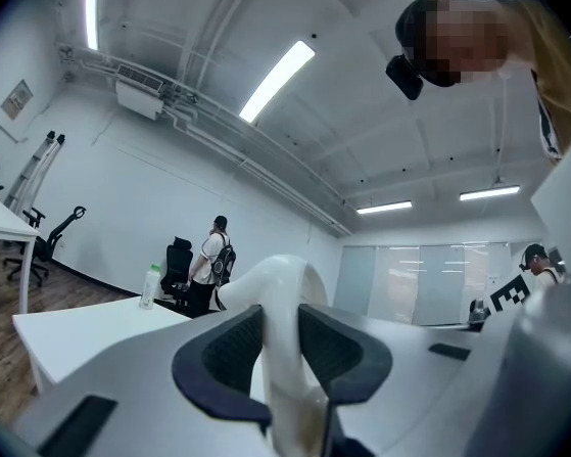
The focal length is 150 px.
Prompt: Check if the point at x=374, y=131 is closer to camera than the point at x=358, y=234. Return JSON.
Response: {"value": true}

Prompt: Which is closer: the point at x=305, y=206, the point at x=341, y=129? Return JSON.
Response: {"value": "point at x=341, y=129"}

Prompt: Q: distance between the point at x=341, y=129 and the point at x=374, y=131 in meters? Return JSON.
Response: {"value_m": 0.59}

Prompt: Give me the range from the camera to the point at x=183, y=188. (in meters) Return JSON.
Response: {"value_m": 2.24}

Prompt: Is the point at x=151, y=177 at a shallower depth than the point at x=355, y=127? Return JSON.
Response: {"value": true}

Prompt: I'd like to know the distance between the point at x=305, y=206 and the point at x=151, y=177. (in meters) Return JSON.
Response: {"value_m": 3.11}

